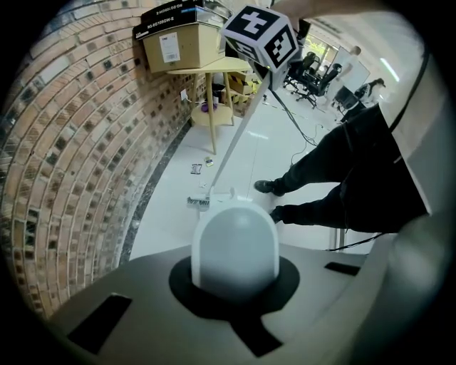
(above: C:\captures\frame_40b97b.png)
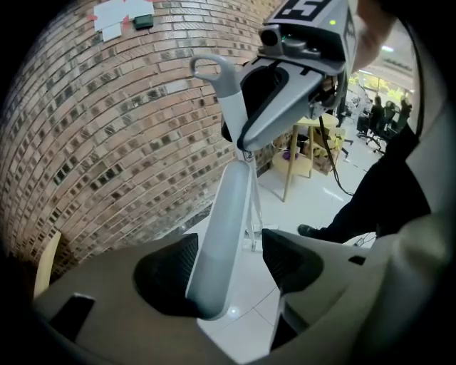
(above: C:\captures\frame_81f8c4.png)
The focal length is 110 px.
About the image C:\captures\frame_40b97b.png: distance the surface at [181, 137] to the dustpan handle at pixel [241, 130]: 95.4 centimetres.
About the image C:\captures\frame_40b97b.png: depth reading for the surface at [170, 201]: 80.4 centimetres.
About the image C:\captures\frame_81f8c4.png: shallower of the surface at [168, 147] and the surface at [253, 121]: The surface at [253, 121].
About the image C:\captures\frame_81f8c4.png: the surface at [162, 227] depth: 73.6 centimetres.
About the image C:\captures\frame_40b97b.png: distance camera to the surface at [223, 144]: 107.7 centimetres.
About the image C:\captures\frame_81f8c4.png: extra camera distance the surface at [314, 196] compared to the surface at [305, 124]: 43.9 centimetres.
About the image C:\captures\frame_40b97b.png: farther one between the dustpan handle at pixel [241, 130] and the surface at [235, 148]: The surface at [235, 148].
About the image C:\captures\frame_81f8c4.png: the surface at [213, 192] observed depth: 92.0 centimetres.
